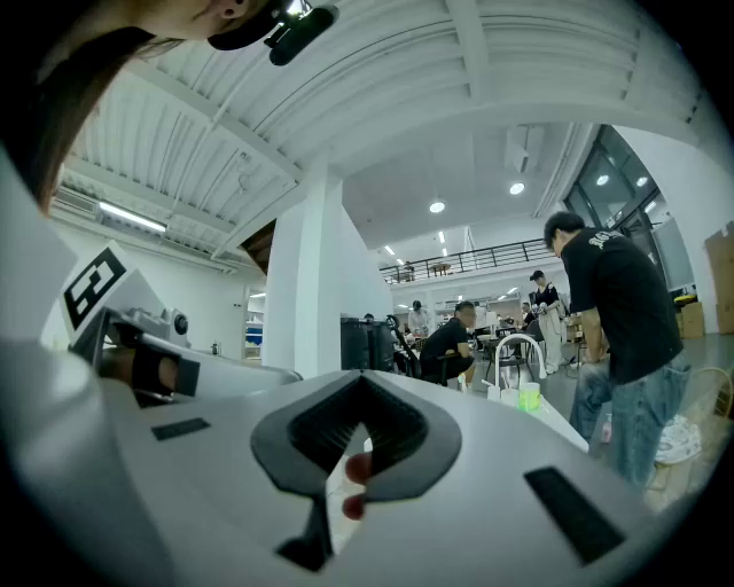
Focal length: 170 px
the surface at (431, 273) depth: 6.87 m
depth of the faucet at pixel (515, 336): 0.56 m
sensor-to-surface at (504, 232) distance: 5.21 m
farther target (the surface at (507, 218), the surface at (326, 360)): the surface at (507, 218)
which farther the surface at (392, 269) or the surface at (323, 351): the surface at (392, 269)
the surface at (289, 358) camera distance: 1.46 m
